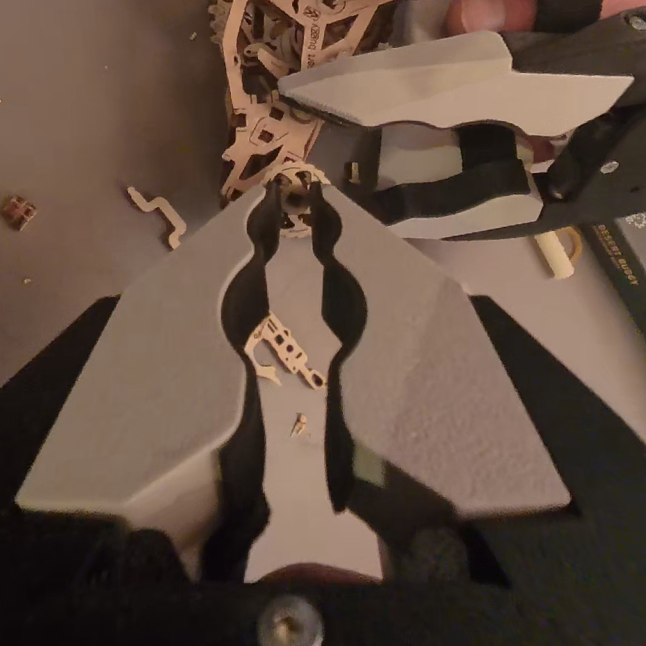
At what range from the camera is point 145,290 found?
0.094 meters

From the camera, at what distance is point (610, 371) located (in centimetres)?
31.7

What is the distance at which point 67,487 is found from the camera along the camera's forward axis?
67 mm

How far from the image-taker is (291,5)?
16.1cm

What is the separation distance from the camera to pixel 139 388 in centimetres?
7.8

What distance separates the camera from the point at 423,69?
5.83 inches

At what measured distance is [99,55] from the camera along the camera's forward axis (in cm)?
18.7

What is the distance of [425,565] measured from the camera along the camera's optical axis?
2.45 inches

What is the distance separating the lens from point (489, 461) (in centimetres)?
7.3

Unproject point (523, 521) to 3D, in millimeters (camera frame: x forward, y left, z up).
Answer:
(68, -22, -21)

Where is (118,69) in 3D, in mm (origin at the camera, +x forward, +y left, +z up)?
(191, 76, 95)
